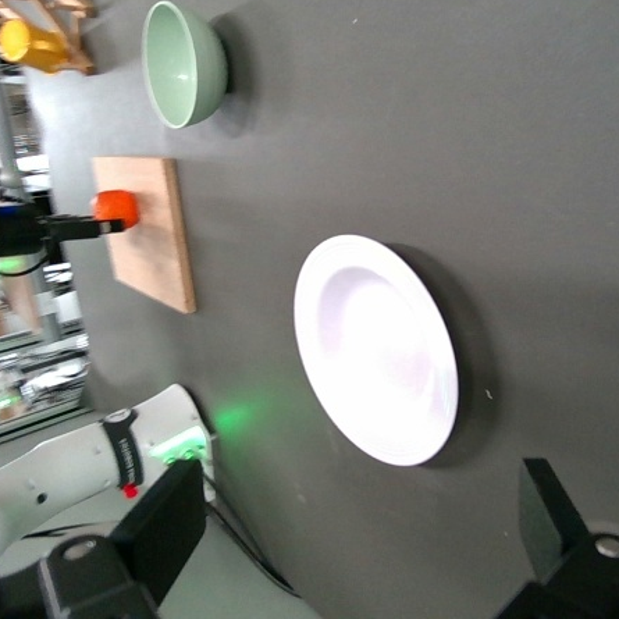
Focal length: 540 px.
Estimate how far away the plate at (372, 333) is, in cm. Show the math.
Real span ≈ 21.4 cm
Edge pixels: (323, 243), (430, 458)
Span in the image = sqrt((430 - 323)^2 + (458 - 243)^2) = 240 px
Distance from the camera = focal length * real span / span in the image = 540 * 21.4 / 240 = 48.1 cm
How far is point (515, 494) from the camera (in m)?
0.445
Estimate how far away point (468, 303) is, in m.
0.435
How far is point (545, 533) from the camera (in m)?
0.121
